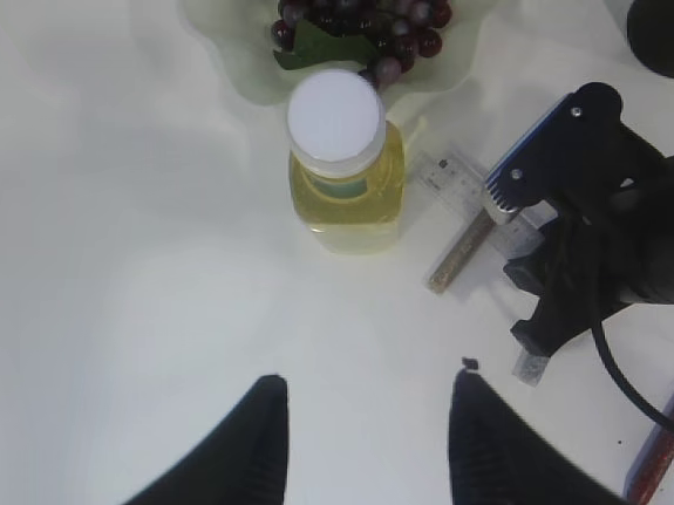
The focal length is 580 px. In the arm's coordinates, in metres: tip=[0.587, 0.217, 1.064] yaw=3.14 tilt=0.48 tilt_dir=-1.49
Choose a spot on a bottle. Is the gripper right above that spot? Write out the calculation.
Bottle: at (348, 151)
Going straight down, the gripper lands at: (380, 352)
Offset right in the picture ~ -0.011 m
Offset up in the picture ~ 0.087 m
Picture right, in the arm's axes = (cos(yaw), sin(yaw)) = (cos(3.14), sin(3.14)) = (-1.000, 0.002)
Picture up, in the arm's axes = (-sin(yaw), cos(yaw)) = (-0.002, -1.000)
Move = offset right * picture right + offset up * picture up = -0.011 * (-1.000, 0.002) + 0.087 * (-0.002, -1.000) = (0.011, -0.087) m
Goal = tip + move = (0.587, 0.217) + (0.011, -0.087) = (0.598, 0.130) m
Distance to move = sqrt(0.011**2 + (-0.087)**2) = 0.088 m
Lined up (within 0.02 m)? 0.088 >= 0.02, so no
